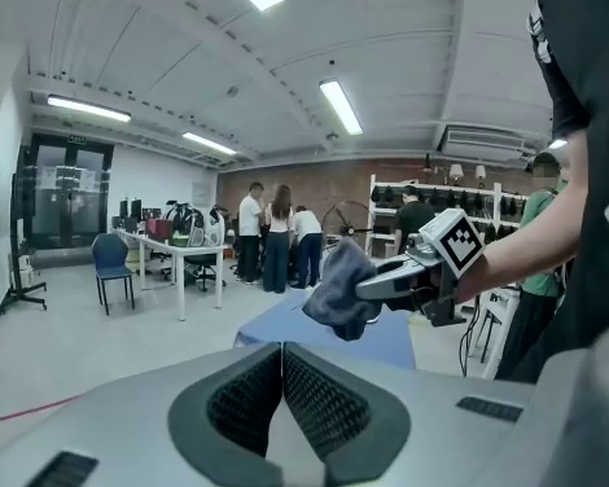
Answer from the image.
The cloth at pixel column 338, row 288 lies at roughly 26 cm from the camera.
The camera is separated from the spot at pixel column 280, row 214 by 292 cm.
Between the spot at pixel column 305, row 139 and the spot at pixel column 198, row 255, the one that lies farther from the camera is the spot at pixel column 305, row 139.
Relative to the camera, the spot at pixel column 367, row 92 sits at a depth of 231 cm.
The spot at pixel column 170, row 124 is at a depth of 272 cm.
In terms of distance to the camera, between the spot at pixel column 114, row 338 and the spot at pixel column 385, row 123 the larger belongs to the spot at pixel column 385, row 123.
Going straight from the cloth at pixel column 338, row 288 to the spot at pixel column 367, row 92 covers 309 cm.
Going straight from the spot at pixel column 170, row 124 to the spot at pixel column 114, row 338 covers 346 cm.
